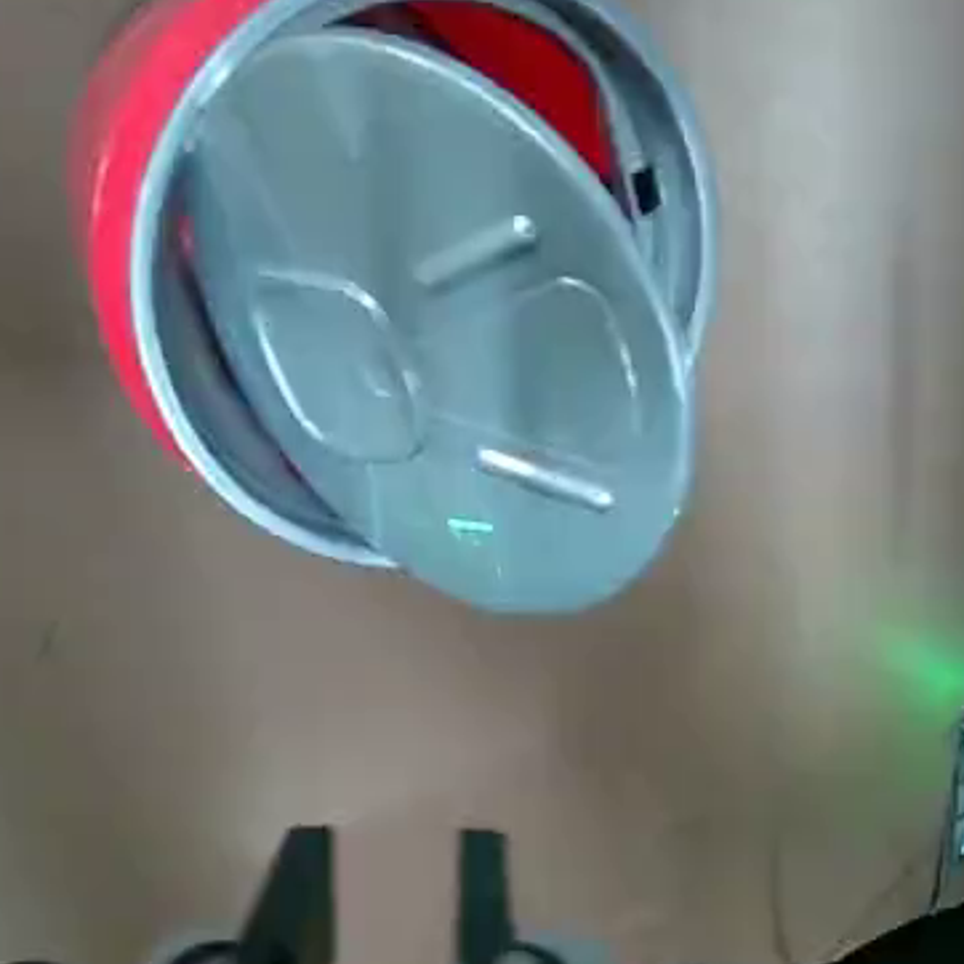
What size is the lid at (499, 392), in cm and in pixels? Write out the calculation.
Actual size ≈ 15.2 cm
Opposite edges: (247, 63), (637, 573)
Size in the image = √((637 − 247)² + (573 − 63)²) = 642 px
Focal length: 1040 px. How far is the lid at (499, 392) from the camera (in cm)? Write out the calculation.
Distance from the camera = focal length × actual size ÷ size in the image = 1040 × 15.2 ÷ 642 = 24.6 cm
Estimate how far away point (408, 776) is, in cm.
60.4
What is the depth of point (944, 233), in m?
0.580
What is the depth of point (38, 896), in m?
0.550
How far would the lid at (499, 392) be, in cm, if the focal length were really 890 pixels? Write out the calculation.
Distance from the camera = focal length × actual size ÷ size in the image = 890 × 15.2 ÷ 642 = 21.1 cm
